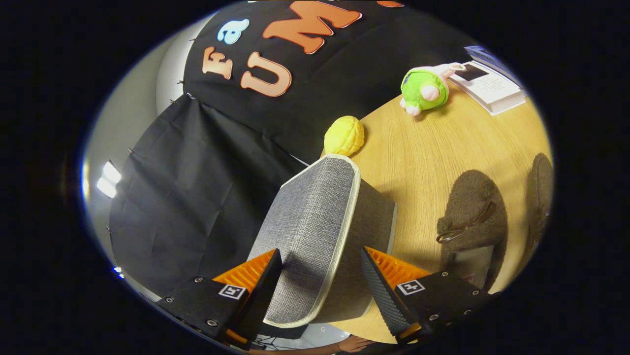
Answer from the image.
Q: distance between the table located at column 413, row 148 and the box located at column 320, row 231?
The distance separating the table located at column 413, row 148 and the box located at column 320, row 231 is roughly 30.9 centimetres.
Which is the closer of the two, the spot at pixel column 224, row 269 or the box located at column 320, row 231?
Looking at the spot at pixel column 224, row 269 and the box located at column 320, row 231, the camera sits closer to the box located at column 320, row 231.
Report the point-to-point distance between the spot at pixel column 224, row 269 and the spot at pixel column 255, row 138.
The actual distance between the spot at pixel column 224, row 269 and the spot at pixel column 255, row 138 is close to 101.9 centimetres.
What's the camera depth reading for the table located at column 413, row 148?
The table located at column 413, row 148 is at a depth of 32.0 centimetres.
